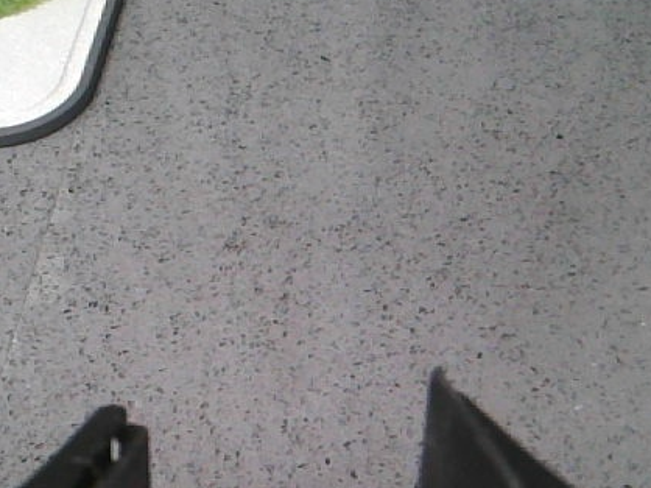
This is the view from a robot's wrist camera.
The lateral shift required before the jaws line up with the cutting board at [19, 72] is 133 mm to the left.
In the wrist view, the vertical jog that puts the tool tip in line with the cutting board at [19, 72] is 15 mm up.
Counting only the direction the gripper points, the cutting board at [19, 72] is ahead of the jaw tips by 305 mm.
